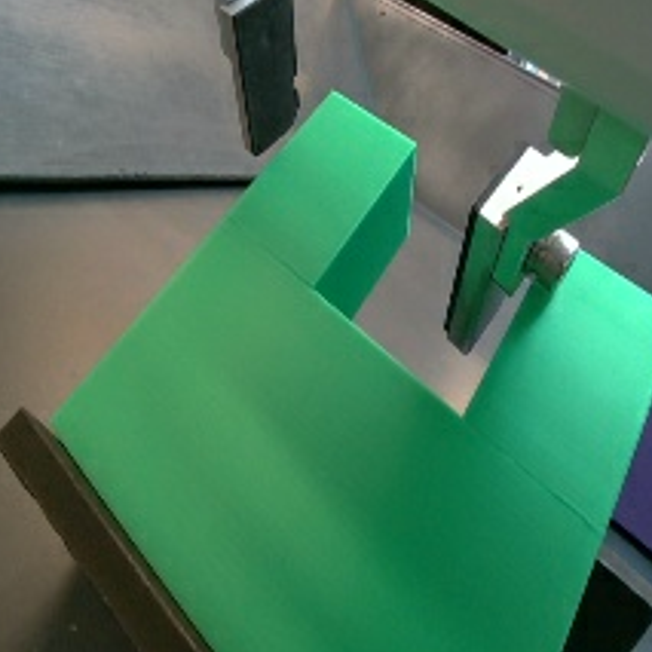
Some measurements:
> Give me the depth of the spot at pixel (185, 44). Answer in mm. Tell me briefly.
The spot at pixel (185, 44) lies at roughly 329mm from the camera.
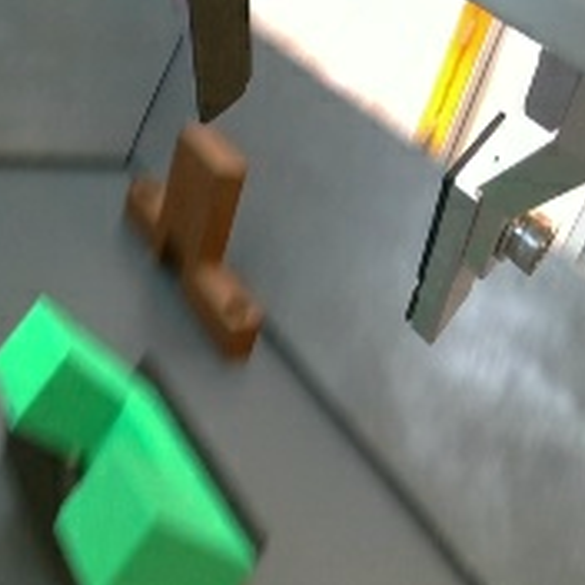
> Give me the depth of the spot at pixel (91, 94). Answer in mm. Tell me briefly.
The spot at pixel (91, 94) lies at roughly 555mm from the camera.
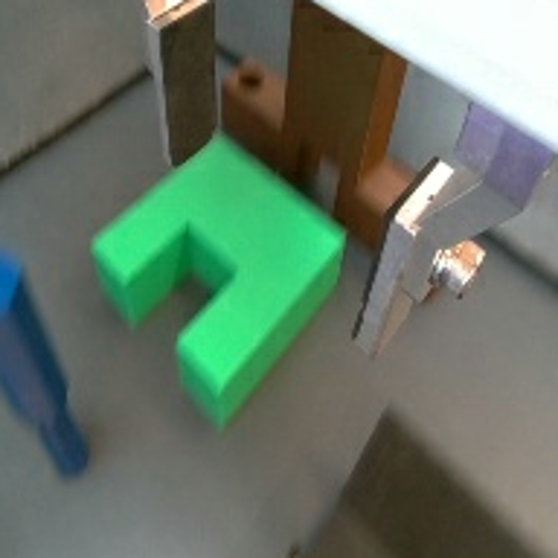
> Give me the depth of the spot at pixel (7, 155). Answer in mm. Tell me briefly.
The spot at pixel (7, 155) lies at roughly 303mm from the camera.
